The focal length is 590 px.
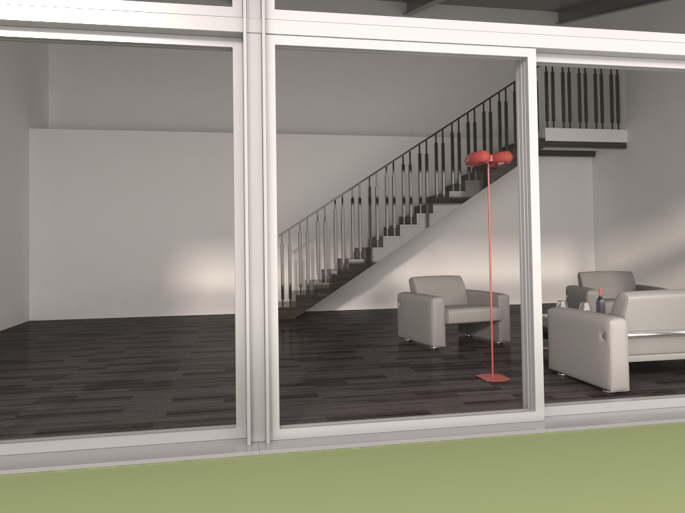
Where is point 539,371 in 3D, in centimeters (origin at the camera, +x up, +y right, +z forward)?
(-81, 115, 347)

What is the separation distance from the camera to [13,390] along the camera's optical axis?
14.8 feet

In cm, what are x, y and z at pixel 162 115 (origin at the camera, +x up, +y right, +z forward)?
(212, -323, 1061)

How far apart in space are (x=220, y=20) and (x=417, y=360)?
3.54 meters

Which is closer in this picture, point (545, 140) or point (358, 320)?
point (358, 320)

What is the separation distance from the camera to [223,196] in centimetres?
978

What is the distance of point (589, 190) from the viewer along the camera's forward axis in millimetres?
11012

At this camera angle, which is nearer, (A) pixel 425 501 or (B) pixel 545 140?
(A) pixel 425 501

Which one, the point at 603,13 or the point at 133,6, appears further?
the point at 603,13

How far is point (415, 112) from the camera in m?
11.5

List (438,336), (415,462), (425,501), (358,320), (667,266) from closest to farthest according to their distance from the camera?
(425,501)
(415,462)
(438,336)
(358,320)
(667,266)

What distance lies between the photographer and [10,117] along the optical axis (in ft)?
27.8

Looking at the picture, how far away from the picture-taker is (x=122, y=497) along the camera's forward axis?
2.52 m

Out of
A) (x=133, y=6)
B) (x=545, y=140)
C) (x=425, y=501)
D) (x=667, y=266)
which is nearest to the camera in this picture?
(x=425, y=501)

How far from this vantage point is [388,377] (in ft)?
15.7

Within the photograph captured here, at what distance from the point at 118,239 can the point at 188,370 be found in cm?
495

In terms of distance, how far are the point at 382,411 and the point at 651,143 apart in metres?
7.81

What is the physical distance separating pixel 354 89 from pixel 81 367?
754cm

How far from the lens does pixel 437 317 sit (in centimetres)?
603

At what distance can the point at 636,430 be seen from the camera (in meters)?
3.32

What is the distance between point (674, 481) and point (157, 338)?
578 cm

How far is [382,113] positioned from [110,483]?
9.52 meters

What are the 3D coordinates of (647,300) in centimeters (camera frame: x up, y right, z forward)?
(-47, 214, 415)
